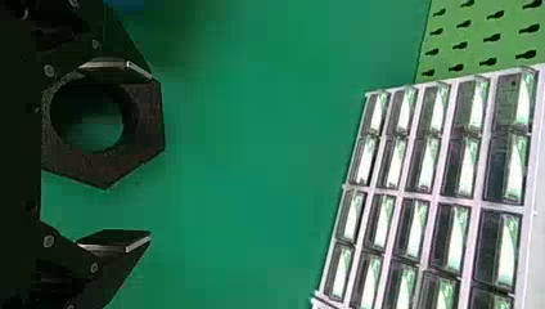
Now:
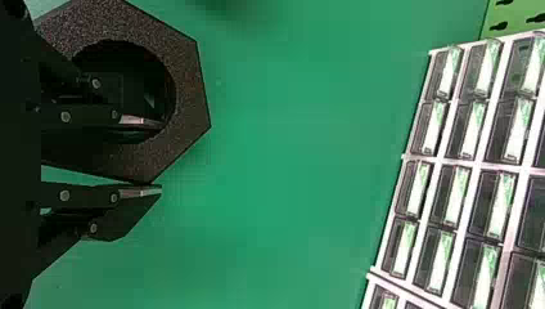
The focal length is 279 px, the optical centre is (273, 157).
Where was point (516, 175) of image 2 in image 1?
[427, 203]
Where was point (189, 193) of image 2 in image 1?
[125, 220]
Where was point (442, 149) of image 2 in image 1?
[374, 180]
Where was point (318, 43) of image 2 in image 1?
[253, 88]
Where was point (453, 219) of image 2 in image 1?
[380, 244]
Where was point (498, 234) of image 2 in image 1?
[414, 256]
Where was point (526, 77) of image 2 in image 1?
[432, 119]
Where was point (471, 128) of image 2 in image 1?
[394, 161]
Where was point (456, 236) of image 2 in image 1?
[384, 259]
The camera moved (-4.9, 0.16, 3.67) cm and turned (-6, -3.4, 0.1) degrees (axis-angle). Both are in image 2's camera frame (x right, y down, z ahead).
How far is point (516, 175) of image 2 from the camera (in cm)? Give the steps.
In image 1: (427, 203)
Lens distortion: small
Corrected for the turn = (427, 203) rotated by (6, 3.4, -0.1) degrees = (447, 174)
Shift in x = 447 - 516 = -69 px
Pixels from centre = 447 - 273 = 174 px
Depth = (focal length * move right - pixels from centre * move ahead) / shift = (279 * (-4.9) - 174 * 3.67) / (-69) = (-1367.1 - 638.58) / (-69) = -2005.68 / (-69) = 29.1 cm
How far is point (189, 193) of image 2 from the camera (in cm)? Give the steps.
In image 1: (125, 220)
Lens distortion: small
Corrected for the turn = (125, 220) rotated by (6, 3.4, -0.1) degrees = (148, 189)
Shift in x = 148 - 189 = -41 px
Pixels from centre = 148 - 273 = -125 px
Depth = (focal length * move right - pixels from centre * move ahead) / shift = (279 * (-4.9) - (-125) * 3.67) / (-41) = (-1367.1 - (-458.75)) / (-41) = -908.35 / (-41) = 22.2 cm
